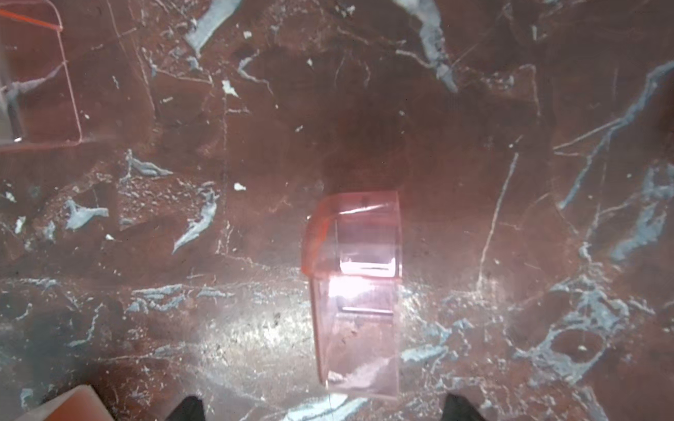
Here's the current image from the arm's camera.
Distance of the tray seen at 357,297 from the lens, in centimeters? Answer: 16.6 centimeters
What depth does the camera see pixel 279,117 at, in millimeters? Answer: 150 millimeters
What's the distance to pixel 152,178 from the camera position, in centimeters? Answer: 16.2 centimeters
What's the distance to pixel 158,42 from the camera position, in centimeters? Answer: 14.8 centimeters
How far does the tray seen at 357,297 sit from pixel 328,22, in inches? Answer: 4.4 inches
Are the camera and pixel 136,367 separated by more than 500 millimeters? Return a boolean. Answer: false
